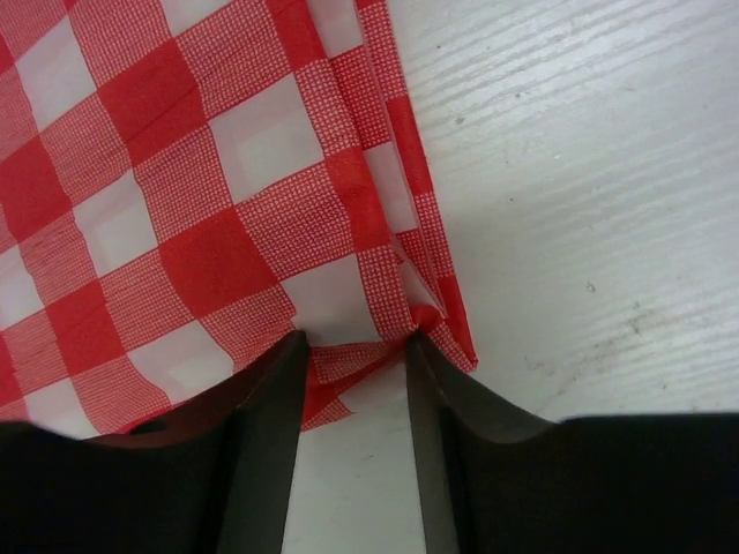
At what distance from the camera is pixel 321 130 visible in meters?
0.129

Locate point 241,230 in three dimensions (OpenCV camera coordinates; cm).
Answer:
(-4.0, -1.5, 14.0)

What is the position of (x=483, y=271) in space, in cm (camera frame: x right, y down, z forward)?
(3.6, -0.3, 14.7)

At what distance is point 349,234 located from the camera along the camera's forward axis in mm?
133

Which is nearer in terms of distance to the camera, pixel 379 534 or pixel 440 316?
pixel 440 316

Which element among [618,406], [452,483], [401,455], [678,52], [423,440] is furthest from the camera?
[401,455]

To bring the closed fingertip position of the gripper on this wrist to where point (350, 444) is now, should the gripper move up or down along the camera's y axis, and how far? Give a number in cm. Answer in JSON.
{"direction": "down", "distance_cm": 4.4}

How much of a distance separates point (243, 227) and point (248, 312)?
2.8 cm

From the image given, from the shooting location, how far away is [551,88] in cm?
13.1

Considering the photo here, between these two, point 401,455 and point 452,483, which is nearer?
point 452,483

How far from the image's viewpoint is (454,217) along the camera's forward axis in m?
0.145

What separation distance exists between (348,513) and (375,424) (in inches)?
1.70

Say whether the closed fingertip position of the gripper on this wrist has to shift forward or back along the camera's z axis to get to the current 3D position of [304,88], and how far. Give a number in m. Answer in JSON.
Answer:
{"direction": "back", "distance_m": 0.021}

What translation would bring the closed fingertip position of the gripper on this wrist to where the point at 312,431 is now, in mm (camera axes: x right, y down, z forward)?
(-18, 39, 28)

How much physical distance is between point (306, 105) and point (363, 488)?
5.54 inches

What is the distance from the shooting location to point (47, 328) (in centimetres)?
17.7

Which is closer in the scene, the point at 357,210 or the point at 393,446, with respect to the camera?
the point at 357,210

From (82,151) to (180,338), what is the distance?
0.072m

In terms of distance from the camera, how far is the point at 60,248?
168mm

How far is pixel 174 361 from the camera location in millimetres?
162

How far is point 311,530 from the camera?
18.9 centimetres

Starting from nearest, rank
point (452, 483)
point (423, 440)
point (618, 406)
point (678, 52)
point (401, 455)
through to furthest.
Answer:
1. point (452, 483)
2. point (423, 440)
3. point (678, 52)
4. point (618, 406)
5. point (401, 455)

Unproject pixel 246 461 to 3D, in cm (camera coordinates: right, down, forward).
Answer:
(-2.1, 3.1, 7.7)

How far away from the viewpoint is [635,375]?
14.4 centimetres

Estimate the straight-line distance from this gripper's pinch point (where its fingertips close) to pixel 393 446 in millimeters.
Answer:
49

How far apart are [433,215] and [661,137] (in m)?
0.068

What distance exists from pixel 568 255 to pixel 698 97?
54mm
